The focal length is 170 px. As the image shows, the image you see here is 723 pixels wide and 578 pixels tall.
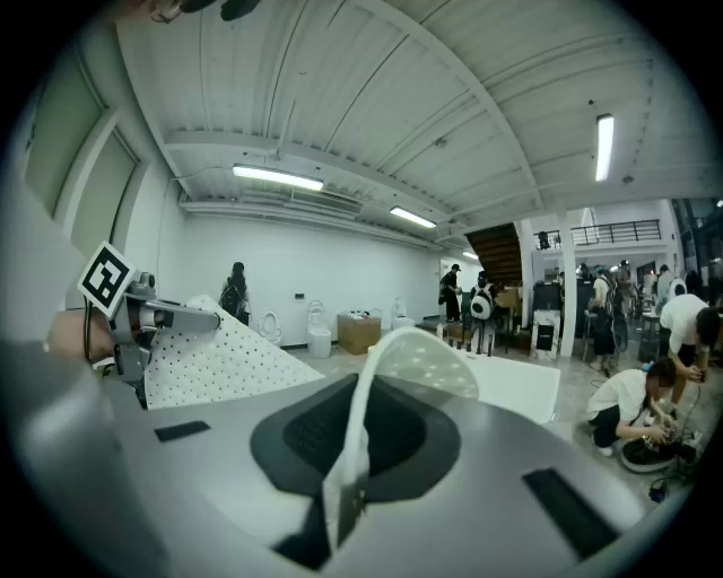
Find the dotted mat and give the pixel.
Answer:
[215,355]

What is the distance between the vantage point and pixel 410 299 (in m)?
4.77

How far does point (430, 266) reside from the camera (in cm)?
529.1

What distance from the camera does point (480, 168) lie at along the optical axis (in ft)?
6.14

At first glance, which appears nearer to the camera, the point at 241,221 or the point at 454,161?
the point at 454,161

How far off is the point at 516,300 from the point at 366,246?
11.962 ft

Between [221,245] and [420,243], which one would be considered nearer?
[221,245]

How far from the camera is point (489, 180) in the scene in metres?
2.06

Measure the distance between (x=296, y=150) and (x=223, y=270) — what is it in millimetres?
2370

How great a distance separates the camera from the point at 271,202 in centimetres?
257.6

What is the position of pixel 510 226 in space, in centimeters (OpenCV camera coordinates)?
(355.0, -154.5, 324.0)

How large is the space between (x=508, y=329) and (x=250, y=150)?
4813 millimetres

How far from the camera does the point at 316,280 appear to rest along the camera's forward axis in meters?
3.42

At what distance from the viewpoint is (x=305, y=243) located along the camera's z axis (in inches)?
130.39

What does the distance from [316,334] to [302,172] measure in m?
2.61

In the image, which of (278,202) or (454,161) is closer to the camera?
(454,161)

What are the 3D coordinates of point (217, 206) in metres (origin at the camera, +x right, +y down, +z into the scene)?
(-2.433, -1.384, 2.106)

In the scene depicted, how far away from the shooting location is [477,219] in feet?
11.40
